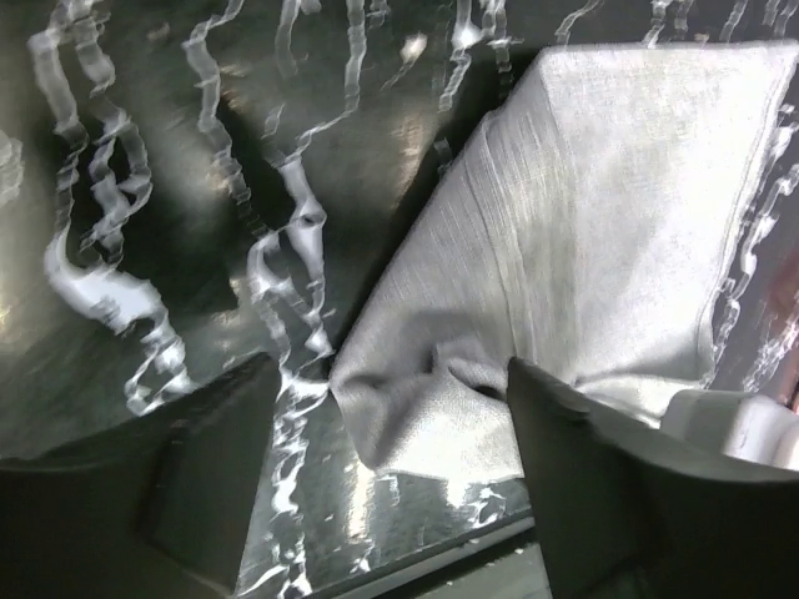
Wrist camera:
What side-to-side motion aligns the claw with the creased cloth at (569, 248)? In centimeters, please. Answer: Looks like 8.3 cm to the right.
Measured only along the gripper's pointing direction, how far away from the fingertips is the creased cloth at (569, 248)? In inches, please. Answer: Close to 3.6 in.
